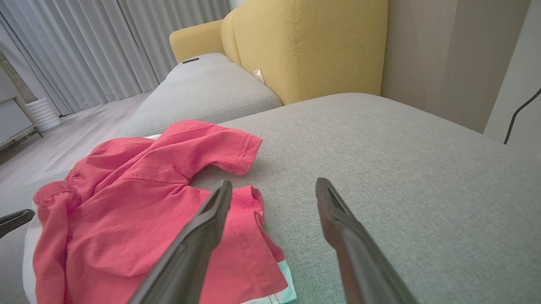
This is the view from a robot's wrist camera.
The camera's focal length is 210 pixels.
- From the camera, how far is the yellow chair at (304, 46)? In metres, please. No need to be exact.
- 0.55 metres
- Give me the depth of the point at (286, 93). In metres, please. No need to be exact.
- 0.68 metres
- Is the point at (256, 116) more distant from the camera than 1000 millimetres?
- no
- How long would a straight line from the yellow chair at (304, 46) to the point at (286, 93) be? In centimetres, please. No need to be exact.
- 16 centimetres
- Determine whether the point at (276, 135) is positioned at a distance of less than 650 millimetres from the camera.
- yes
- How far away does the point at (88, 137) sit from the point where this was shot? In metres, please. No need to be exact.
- 1.90 metres
